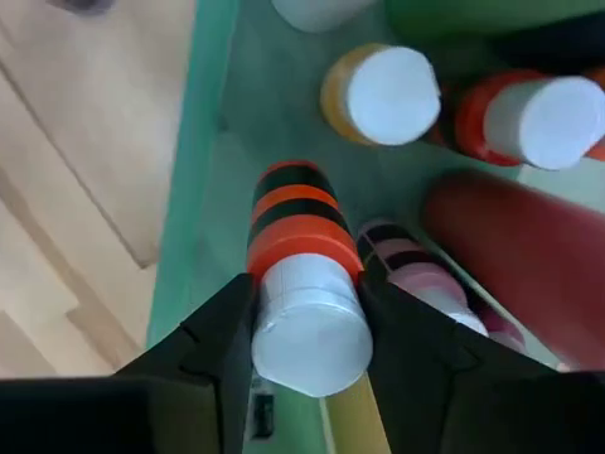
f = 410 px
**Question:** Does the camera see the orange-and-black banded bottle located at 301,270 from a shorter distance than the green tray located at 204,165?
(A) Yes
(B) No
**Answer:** A

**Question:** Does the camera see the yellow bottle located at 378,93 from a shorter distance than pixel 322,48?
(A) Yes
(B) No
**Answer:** A

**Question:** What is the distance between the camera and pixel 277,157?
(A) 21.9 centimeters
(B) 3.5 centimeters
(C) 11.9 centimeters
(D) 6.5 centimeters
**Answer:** A

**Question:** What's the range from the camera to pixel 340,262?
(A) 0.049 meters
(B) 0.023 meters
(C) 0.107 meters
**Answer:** C

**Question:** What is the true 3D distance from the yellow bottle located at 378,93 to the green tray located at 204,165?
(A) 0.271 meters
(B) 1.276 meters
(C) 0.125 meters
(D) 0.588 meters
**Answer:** C

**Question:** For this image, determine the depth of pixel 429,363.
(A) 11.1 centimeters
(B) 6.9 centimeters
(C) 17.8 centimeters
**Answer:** B

